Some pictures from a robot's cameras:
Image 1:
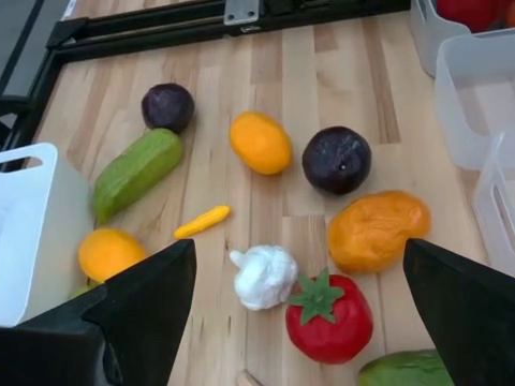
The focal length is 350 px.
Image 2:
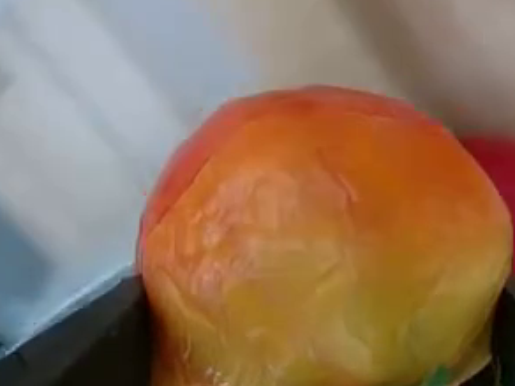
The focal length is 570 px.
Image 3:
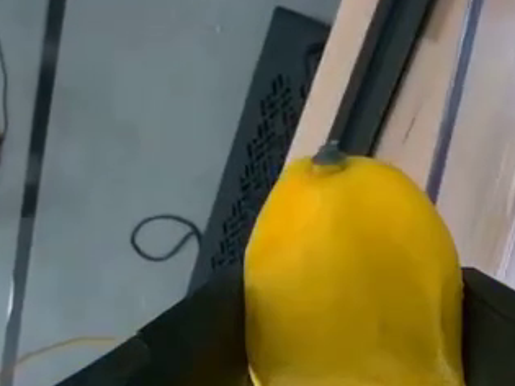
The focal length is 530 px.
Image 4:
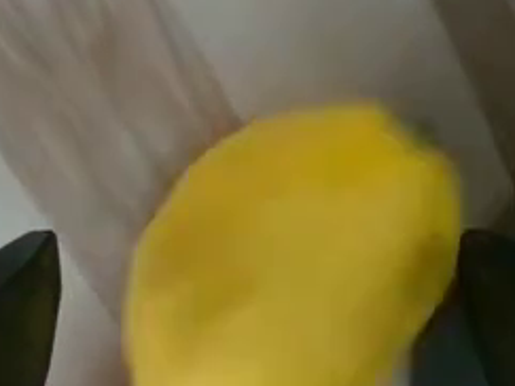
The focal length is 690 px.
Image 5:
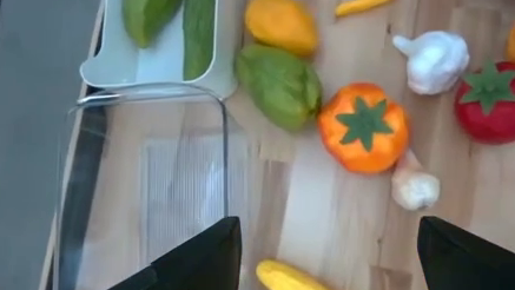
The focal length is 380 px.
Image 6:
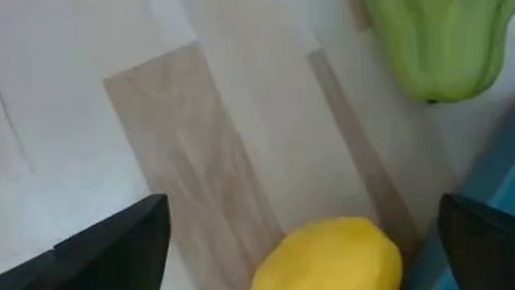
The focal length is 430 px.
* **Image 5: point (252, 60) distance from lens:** 14.4 inches
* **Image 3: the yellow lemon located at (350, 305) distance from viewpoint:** 3.5 inches
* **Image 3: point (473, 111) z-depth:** 9.3 inches
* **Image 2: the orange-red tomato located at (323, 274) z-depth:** 3.4 inches
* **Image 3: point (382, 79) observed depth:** 9.7 inches
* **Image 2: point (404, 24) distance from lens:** 8.9 inches
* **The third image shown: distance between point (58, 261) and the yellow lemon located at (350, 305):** 74.3 inches
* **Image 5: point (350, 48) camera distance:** 15.5 inches
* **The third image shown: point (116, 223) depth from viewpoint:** 64.7 inches
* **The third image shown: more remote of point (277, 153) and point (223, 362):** point (277, 153)
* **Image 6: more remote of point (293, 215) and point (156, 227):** point (293, 215)
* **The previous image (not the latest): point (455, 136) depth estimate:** 13.7 inches
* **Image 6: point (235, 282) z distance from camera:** 7.7 inches
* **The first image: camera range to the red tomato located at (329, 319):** 9.8 inches
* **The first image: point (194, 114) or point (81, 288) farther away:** point (194, 114)
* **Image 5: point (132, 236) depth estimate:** 17.0 inches
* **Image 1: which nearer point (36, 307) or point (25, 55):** point (36, 307)
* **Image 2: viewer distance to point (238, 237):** 3.5 inches
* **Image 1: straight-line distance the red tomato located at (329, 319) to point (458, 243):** 6.1 inches
